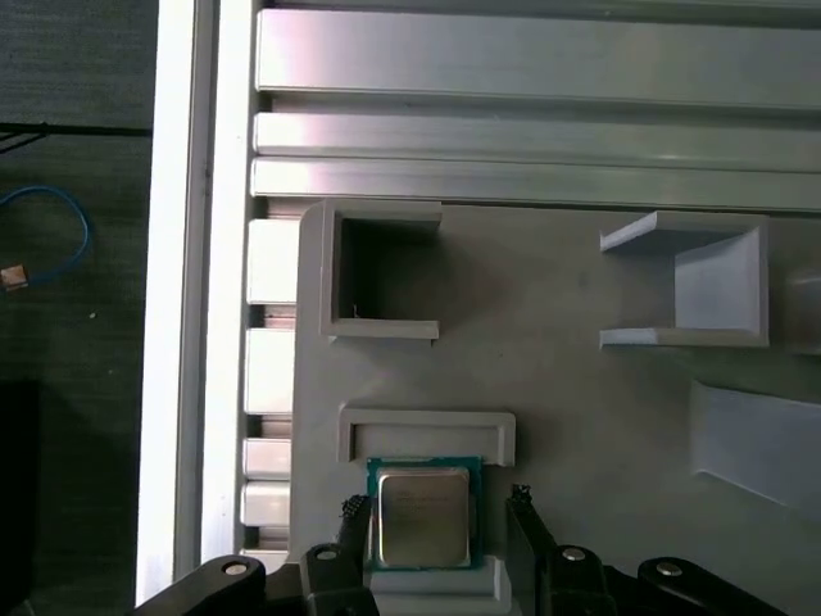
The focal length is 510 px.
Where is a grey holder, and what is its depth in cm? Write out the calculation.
Position in the image: (716, 250)
Opposite edges: (684, 213), (684, 345)
Size in pixels = 345 - 213 = 132 px
True size ≈ 3.8 cm
Depth = focal length · true size / size in pixels = 510 · 3.8 / 132 = 14.7 cm
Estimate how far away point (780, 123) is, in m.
0.193
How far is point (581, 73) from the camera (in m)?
0.191
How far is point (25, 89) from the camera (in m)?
1.061
